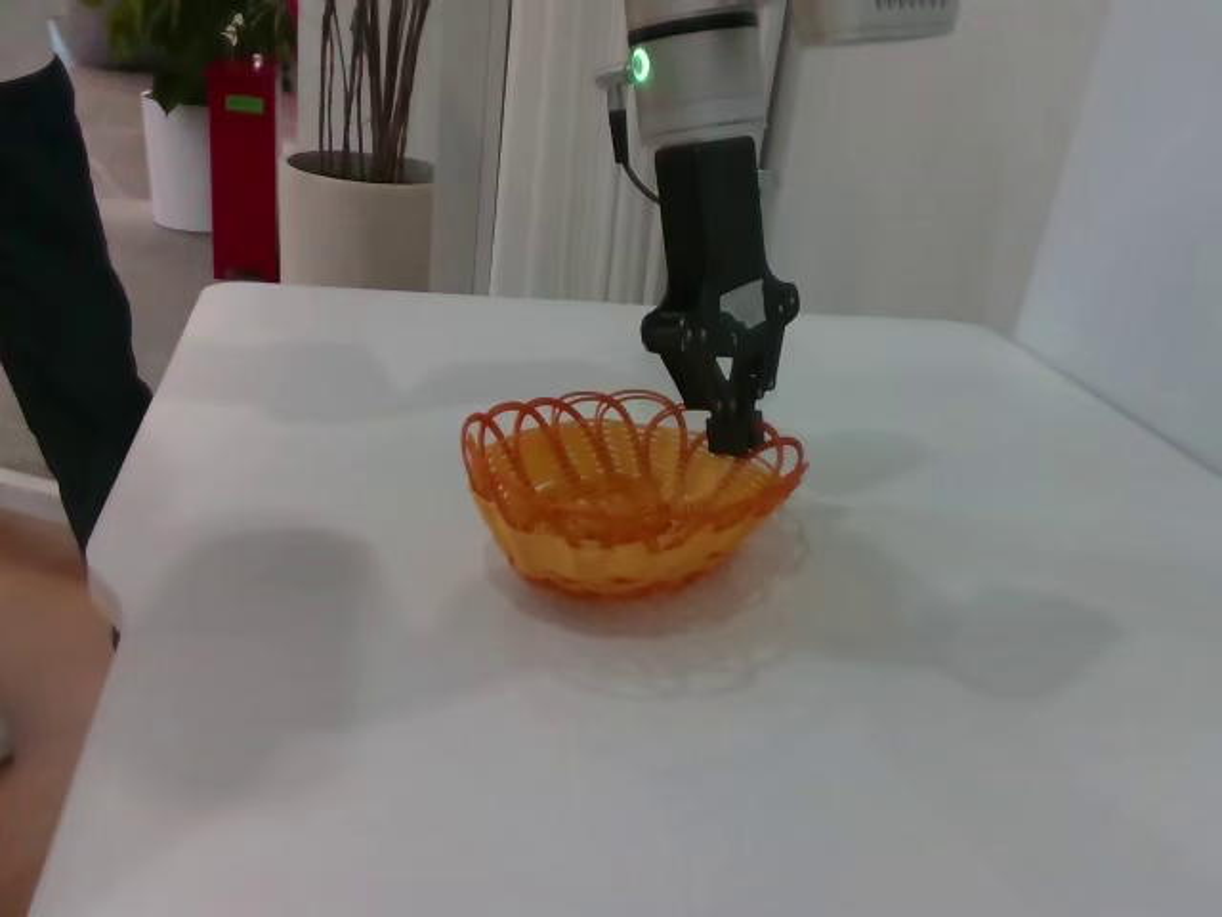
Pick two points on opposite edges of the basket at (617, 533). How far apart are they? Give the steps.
True size ≈ 12.8 cm
Opposite edges: (474, 494), (789, 494)
Size in pixels = 789 − 474 = 315 px
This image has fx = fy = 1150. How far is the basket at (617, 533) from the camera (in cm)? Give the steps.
Depth = focal length × true size / size in pixels = 1150 × 12.8 / 315 = 46.7 cm
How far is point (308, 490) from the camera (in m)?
0.528
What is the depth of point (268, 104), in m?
3.209
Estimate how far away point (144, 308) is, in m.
2.930
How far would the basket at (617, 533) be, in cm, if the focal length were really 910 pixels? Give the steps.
Depth = focal length × true size / size in pixels = 910 × 12.8 / 315 = 37.0 cm
